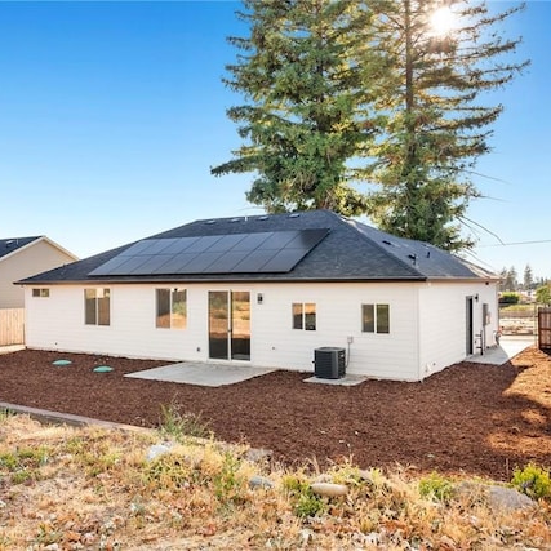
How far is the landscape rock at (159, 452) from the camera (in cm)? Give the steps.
Endpoints: (146, 455), (170, 446)
True size ≈ 27.8 cm
Apparent size = sqrt((170 - 146)^2 + (455 - 446)^2) = 26 px
Focal length ≈ 510 px
Distance = focal length * true size / apparent size = 510 * 27.8 / 26 = 545.3 cm
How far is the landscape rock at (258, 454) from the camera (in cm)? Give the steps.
Endpoints: (244, 455), (270, 456)
True size ≈ 30.2 cm
Apparent size = sqrt((270 - 244)^2 + (456 - 455)^2) = 26 px
Distance = focal length * true size / apparent size = 510 * 30.2 / 26 = 592.4 cm
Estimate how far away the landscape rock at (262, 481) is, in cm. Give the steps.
Endpoints: (248, 482), (273, 483)
True size ≈ 22.2 cm
Apparent size = sqrt((273 - 248)^2 + (483 - 482)^2) = 25 px
Distance = focal length * true size / apparent size = 510 * 22.2 / 25 = 452.9 cm
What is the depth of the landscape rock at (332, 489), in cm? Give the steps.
Endpoints: (310, 487), (348, 492)
True size ≈ 32.9 cm
Apparent size = sqrt((348 - 310)^2 + (492 - 487)^2) = 38 px
Distance = focal length * true size / apparent size = 510 * 32.9 / 38 = 441.6 cm
